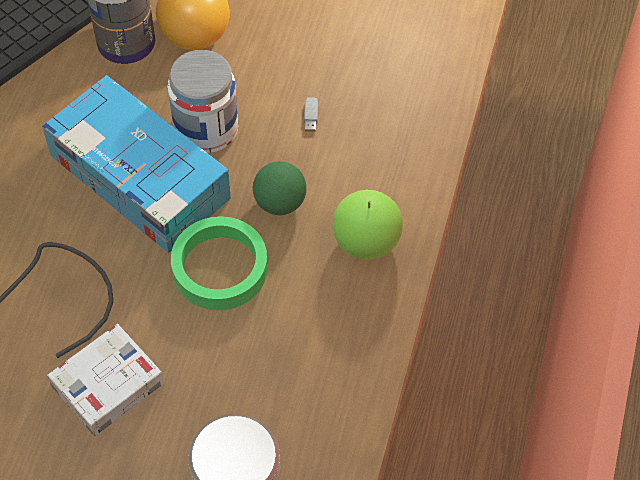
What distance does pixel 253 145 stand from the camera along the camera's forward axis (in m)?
1.434

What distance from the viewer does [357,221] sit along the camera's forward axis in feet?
4.297

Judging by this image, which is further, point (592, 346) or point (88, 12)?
point (88, 12)

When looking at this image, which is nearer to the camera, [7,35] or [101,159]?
[101,159]

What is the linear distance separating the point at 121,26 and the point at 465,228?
2.818ft

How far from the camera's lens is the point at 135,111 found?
4.550 feet

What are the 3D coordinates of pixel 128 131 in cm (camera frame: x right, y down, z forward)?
(-20.1, -11.4, 137.3)

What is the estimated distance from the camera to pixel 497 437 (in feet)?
6.369

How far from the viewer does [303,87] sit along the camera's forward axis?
58.14 inches

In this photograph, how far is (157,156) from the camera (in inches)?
53.42

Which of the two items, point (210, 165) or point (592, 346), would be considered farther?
point (210, 165)

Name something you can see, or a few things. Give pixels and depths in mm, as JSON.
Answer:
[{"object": "box", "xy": [106, 379], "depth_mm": 1256}]

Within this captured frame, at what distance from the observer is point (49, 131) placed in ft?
4.503

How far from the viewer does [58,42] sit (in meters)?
1.500

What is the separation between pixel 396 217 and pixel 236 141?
0.728 ft

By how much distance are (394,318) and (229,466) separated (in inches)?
9.37

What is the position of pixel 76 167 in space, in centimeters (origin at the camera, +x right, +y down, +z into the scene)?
(-25.9, -7.7, 138.7)

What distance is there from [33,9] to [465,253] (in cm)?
87.1
